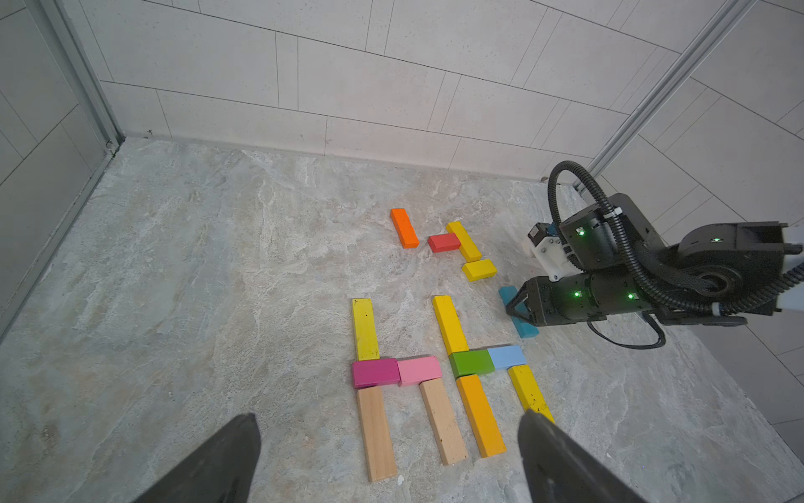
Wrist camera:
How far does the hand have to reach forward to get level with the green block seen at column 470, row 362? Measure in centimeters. 23.3 cm from the fingertips.
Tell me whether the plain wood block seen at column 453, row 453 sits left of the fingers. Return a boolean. False
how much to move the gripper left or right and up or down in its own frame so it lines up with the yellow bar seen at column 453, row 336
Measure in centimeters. The sideways and vertical offset from the gripper's axis to the yellow bar seen at column 453, row 336 is 9.4 cm to the right and 19.0 cm down.
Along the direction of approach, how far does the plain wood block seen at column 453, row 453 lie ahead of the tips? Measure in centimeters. Something like 13.5 cm.
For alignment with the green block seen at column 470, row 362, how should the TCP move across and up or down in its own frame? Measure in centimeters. The in-plane displacement from the gripper axis to the green block seen at column 470, row 362 amounts to 11.3 cm to the right and 20.9 cm down.
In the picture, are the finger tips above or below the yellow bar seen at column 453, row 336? The finger tips appear below the yellow bar seen at column 453, row 336 in the picture.
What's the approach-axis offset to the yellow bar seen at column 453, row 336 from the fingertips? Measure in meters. 0.263 m more.
